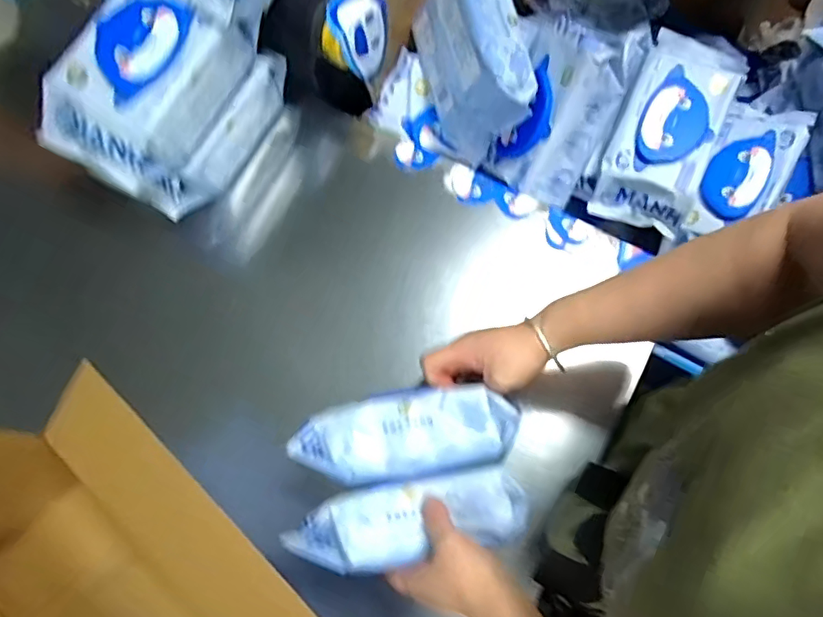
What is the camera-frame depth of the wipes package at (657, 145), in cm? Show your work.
Opposite edges: (715, 39), (633, 226)
True span parallel to the image plane: about 22.9 cm
Span in the image = sqrt((715 - 633)^2 + (226 - 39)^2) = 204 px
Focal length: about 550 px
Distance from the camera = focal length * true span / span in the image = 550 * 22.9 / 204 = 61.7 cm
